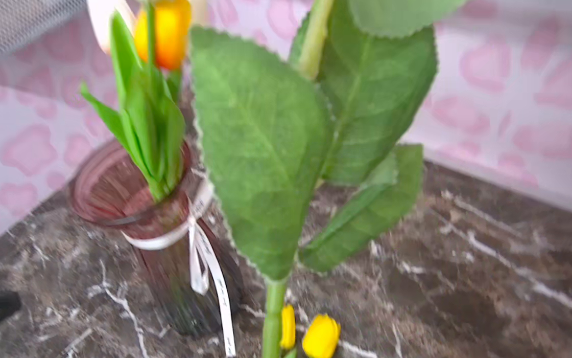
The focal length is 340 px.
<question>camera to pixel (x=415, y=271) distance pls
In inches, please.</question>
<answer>~16.7 in</answer>
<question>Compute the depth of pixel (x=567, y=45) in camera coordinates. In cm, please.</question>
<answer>~41.4 cm</answer>
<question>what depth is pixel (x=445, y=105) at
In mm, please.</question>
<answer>~526 mm</answer>
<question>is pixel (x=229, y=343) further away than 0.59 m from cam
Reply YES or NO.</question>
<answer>NO</answer>
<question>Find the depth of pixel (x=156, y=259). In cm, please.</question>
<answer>~29.4 cm</answer>
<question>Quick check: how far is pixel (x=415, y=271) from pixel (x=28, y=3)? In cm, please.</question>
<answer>~57.1 cm</answer>
